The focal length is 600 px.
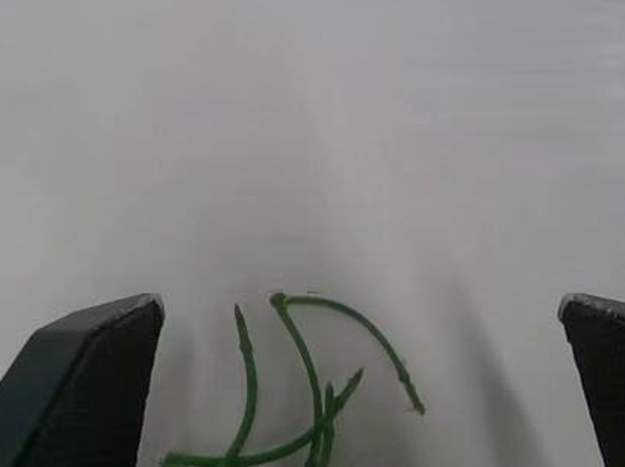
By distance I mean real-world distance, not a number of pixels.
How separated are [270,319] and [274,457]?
3.1cm

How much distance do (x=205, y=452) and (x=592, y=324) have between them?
7.6 centimetres

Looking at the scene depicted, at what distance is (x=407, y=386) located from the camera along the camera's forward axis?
0.140 m

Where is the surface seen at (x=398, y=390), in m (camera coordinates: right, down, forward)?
(0.020, 0.037, 0.139)

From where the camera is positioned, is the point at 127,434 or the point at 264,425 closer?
the point at 127,434

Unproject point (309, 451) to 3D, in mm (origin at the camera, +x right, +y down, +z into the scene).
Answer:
(-1, 47, 125)

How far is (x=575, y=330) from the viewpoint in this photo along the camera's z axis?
0.098m

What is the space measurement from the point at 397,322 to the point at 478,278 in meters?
0.029

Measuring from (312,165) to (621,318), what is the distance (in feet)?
0.316

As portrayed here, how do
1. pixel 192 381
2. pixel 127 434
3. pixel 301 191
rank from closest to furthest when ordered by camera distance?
pixel 127 434, pixel 192 381, pixel 301 191

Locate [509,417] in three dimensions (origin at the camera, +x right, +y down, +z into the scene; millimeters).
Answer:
(47, 44, 139)

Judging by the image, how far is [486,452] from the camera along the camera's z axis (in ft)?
0.438

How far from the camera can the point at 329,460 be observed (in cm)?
12.5

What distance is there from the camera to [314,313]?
0.467 ft

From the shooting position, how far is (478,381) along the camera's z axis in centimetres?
14.3

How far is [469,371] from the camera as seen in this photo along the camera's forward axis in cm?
14.3

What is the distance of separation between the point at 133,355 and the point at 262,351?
5.0 centimetres

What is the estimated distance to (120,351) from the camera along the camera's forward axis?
0.263 ft

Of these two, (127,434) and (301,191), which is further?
(301,191)

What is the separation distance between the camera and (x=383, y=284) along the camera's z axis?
0.490 feet

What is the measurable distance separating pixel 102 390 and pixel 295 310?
0.237 ft

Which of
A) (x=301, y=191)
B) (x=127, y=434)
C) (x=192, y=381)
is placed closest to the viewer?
(x=127, y=434)
